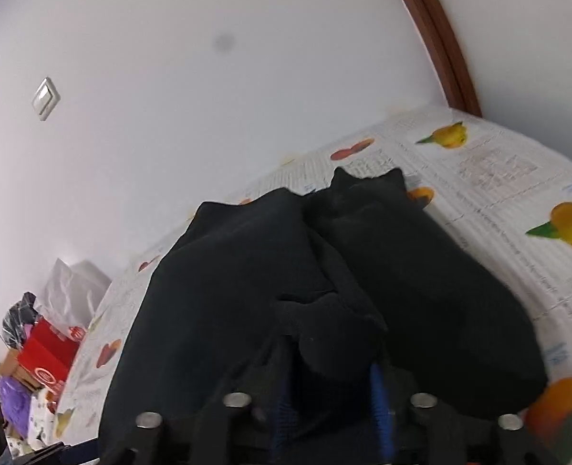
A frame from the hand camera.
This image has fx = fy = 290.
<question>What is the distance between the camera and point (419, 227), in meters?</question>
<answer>About 0.199 meters.</answer>
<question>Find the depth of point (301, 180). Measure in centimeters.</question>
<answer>About 47.3 centimeters.</answer>
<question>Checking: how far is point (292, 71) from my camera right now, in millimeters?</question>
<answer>About 511 millimeters.</answer>
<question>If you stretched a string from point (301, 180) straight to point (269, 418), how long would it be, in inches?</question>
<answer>About 16.8 inches.</answer>
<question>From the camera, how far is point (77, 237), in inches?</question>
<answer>About 27.1 inches.</answer>
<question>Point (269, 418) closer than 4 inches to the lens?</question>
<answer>Yes.</answer>
